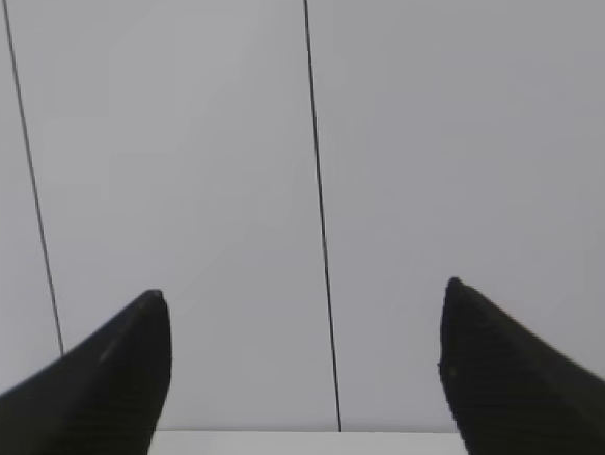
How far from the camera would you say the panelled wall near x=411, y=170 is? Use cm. 61.2 cm
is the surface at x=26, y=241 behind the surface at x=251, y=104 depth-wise Yes
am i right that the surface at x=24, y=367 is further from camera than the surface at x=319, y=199 Yes
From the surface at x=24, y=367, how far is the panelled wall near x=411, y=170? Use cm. 64.3 cm
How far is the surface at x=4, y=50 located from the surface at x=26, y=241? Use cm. 25.6 cm
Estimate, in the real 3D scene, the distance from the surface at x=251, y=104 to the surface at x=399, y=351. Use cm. 37.3 cm
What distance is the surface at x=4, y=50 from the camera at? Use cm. 65.1 cm
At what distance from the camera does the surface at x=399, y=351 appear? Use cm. 68.0 cm
